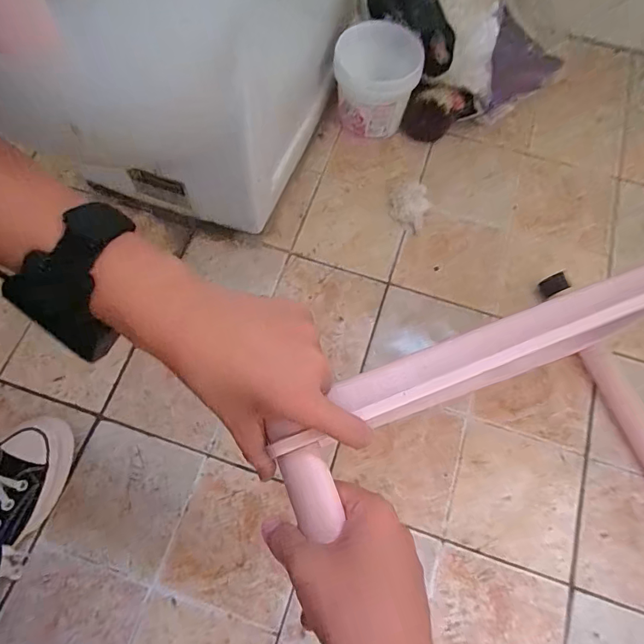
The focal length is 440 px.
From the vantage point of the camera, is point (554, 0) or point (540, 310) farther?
point (554, 0)

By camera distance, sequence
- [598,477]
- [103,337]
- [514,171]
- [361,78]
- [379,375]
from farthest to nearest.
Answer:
1. [514,171]
2. [361,78]
3. [598,477]
4. [379,375]
5. [103,337]

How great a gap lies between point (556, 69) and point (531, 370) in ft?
1.766

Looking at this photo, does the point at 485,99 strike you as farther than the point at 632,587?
Yes

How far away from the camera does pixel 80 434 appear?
0.549 m

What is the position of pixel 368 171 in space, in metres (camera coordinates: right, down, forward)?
(0.073, -0.238, 0.693)

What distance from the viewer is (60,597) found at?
0.481m

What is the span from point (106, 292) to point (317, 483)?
0.167 meters

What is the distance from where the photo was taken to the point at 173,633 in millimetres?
476

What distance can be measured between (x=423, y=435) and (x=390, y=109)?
475 mm

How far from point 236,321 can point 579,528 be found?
50.2cm

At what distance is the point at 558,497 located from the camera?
52.8 centimetres

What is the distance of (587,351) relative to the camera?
59.0cm

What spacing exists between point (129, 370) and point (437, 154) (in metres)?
0.563

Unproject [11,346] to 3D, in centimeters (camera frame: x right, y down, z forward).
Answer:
(-42.0, 3.3, 59.2)

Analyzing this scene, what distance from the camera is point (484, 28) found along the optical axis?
1.870ft

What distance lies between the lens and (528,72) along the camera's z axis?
726mm

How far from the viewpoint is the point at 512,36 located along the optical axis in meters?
0.725

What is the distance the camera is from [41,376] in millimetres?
572

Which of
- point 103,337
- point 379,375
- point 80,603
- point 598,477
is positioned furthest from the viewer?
point 598,477

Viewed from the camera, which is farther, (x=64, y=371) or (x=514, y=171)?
(x=514, y=171)

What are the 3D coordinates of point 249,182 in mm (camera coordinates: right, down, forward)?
(-109, -210, 657)

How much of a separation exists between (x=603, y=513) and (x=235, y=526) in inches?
17.24
